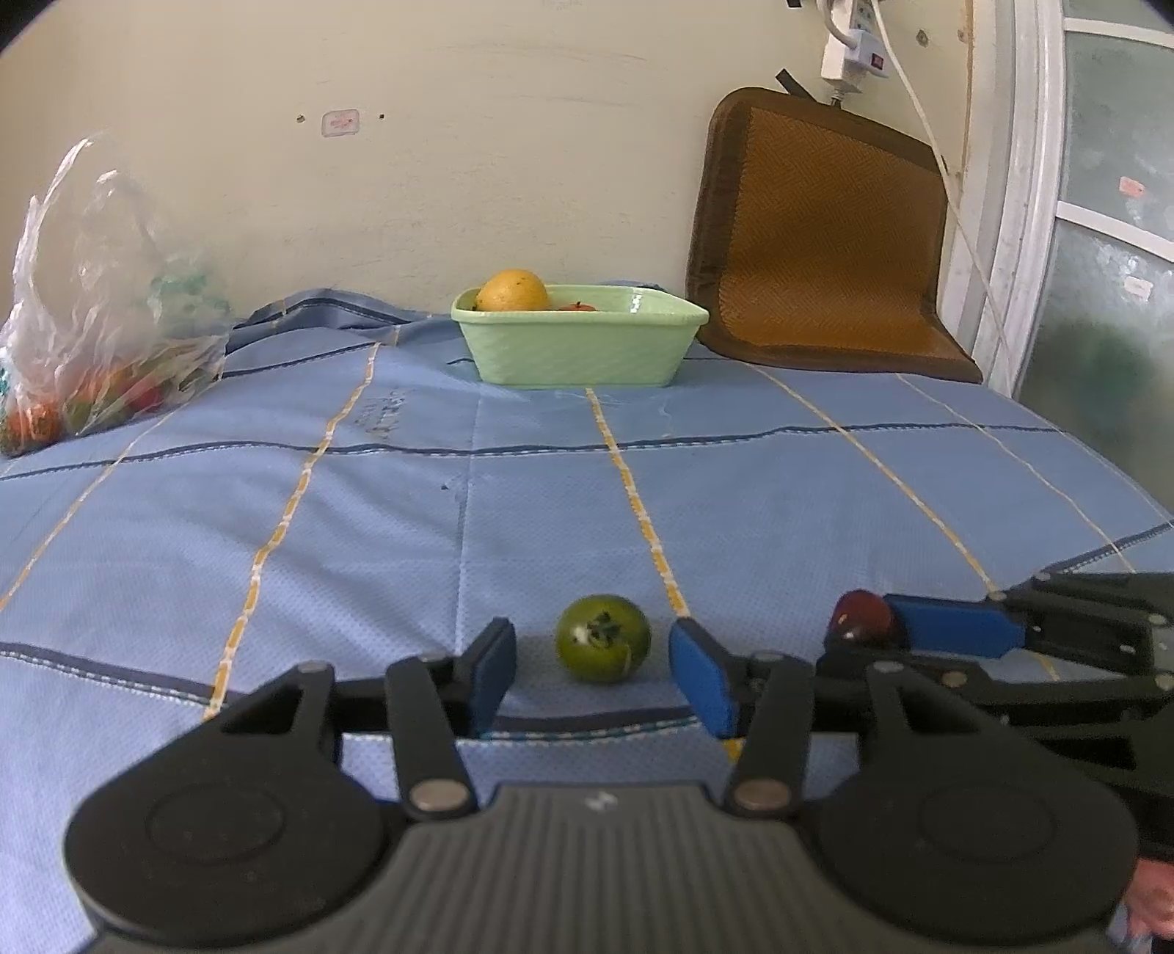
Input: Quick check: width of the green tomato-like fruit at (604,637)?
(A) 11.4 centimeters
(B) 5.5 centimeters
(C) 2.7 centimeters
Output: (C) 2.7 centimeters
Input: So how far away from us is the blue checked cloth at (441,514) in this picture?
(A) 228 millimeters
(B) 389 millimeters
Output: (A) 228 millimeters
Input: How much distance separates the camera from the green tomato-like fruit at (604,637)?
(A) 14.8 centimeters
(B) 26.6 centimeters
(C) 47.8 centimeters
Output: (A) 14.8 centimeters
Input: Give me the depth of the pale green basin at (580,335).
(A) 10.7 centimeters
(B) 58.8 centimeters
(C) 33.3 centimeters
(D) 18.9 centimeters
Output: (C) 33.3 centimeters
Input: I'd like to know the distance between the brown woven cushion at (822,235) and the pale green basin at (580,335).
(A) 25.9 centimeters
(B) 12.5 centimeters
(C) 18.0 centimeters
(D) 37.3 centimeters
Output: (D) 37.3 centimeters
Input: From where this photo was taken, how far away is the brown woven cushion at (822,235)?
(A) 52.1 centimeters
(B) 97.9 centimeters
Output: (A) 52.1 centimeters
